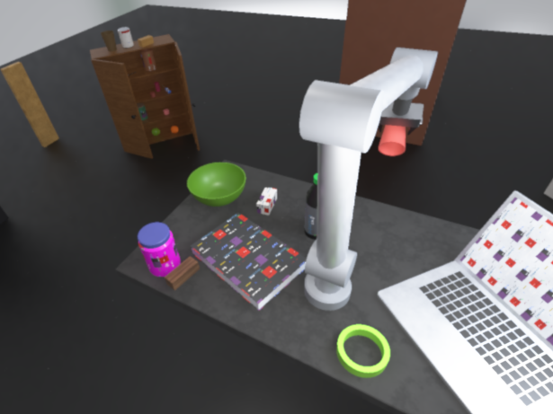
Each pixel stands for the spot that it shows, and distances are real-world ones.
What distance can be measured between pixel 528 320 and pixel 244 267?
58.0cm

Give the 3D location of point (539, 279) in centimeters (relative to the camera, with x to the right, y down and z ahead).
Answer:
(49.7, 14.1, 73.3)

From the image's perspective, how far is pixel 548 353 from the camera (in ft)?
2.324

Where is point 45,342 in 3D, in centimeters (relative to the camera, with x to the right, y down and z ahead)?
(-105.7, 62.0, 153.3)

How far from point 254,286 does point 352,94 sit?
49.5cm

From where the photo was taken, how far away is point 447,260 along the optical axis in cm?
88.7

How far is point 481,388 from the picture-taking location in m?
0.659

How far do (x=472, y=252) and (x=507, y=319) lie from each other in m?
0.149

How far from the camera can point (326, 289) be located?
2.519 ft

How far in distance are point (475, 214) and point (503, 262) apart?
1477mm

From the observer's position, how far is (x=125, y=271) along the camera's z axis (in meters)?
0.866

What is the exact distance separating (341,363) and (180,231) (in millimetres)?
529

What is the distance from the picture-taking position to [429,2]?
209.6 cm

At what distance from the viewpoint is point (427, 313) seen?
768 millimetres

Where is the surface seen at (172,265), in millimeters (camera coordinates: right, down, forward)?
(-253, 141, 839)

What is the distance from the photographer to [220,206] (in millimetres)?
1014

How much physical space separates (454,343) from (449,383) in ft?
0.276

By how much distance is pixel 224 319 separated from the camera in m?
0.769
